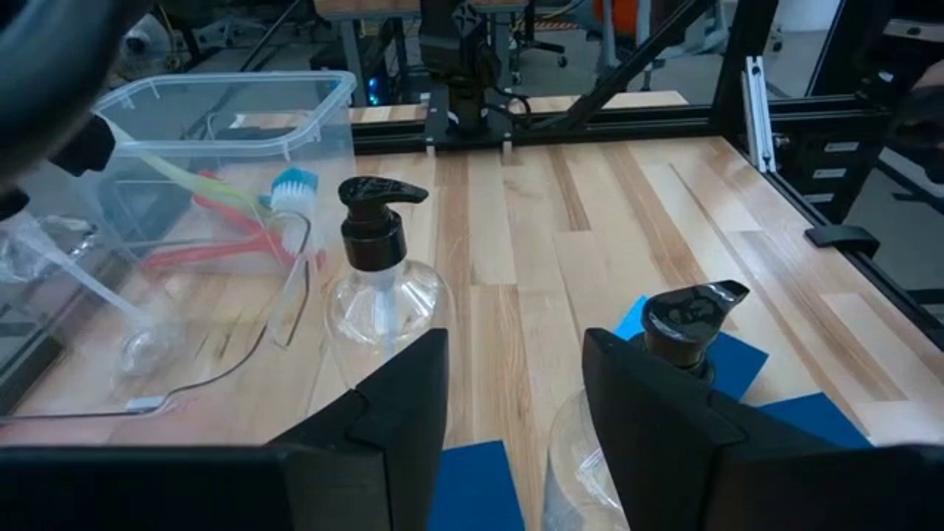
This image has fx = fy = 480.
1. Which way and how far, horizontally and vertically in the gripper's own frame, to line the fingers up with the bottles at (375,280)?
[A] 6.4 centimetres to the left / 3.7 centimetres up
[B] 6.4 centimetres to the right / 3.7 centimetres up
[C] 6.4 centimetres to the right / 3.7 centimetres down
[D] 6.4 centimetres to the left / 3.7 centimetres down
D
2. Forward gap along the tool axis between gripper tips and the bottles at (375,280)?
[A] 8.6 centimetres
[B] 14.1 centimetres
B
